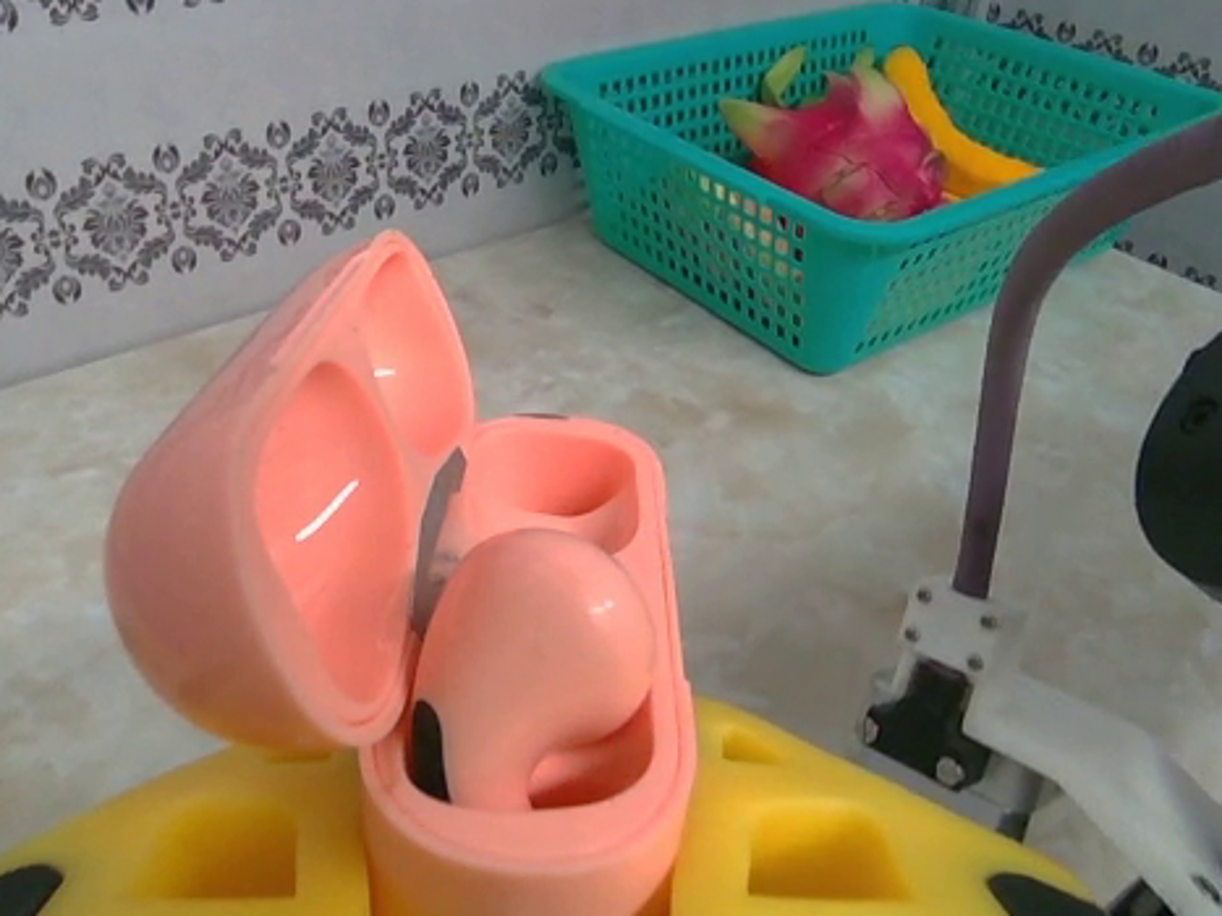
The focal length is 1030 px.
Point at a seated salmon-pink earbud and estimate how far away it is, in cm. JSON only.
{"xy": [535, 666], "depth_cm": 6.1}
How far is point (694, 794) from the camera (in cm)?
6.8
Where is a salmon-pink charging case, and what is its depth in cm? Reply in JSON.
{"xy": [265, 522], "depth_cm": 5.8}
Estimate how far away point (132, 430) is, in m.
0.48
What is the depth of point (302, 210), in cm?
56.4
